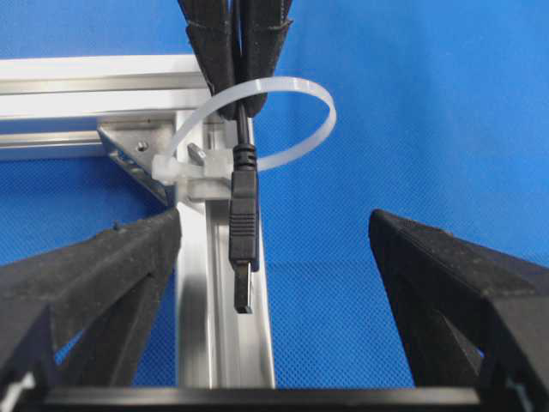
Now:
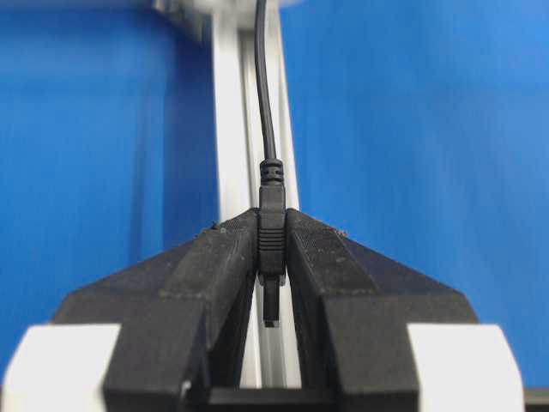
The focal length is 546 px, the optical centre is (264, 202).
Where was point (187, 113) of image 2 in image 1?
hidden
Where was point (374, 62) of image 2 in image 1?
hidden
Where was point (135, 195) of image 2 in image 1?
out of view
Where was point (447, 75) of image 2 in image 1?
[473, 240]
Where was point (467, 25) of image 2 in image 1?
[493, 169]
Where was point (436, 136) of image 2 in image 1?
hidden
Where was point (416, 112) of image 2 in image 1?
hidden
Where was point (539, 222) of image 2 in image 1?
out of view
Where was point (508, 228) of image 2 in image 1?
out of view
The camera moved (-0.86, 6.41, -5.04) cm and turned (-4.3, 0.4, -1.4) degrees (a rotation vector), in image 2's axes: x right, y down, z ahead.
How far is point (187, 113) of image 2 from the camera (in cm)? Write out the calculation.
In image 1: hidden, so can't triangulate
Depth ~ 24.9 cm
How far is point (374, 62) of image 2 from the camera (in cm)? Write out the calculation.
In image 1: hidden, so can't triangulate
Depth ~ 27.2 cm
